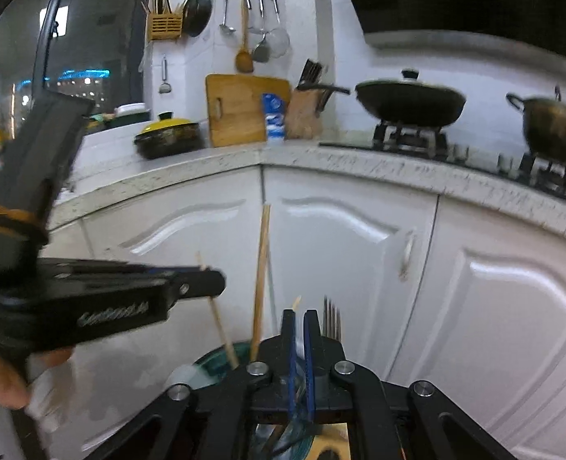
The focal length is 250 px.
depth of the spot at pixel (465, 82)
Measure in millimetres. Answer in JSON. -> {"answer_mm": 619}
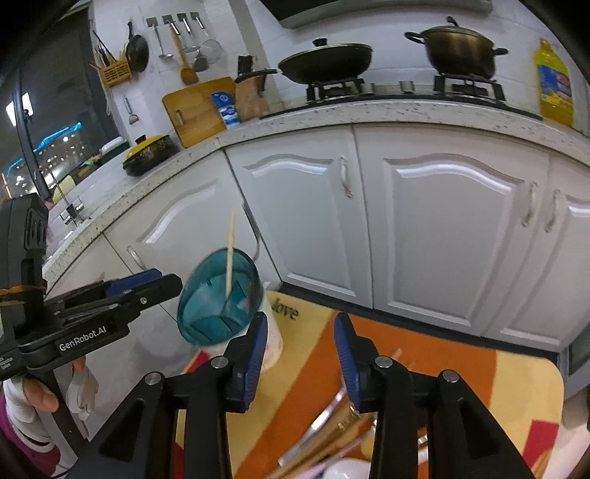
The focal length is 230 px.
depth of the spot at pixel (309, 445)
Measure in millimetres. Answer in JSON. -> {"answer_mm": 198}
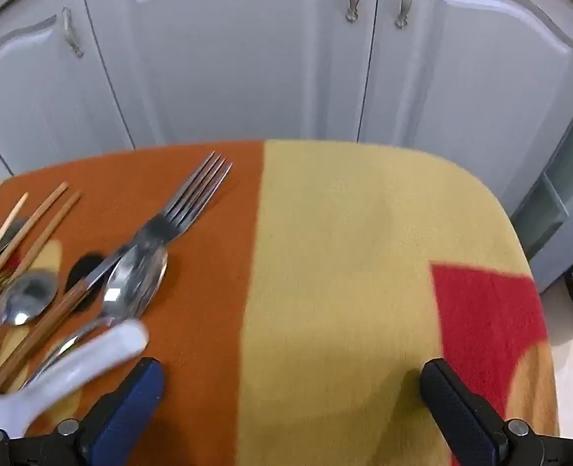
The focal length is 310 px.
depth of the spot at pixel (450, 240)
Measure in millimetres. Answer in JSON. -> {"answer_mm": 146}
